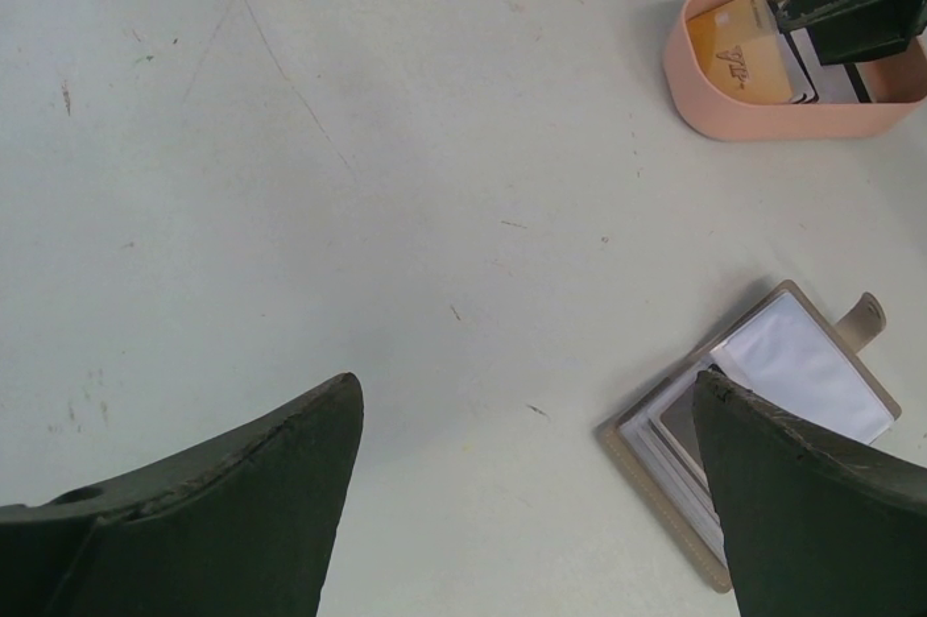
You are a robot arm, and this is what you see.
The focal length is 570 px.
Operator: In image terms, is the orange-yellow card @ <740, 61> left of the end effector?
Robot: nope
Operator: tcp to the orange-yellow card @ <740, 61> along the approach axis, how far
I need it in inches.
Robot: 11.8
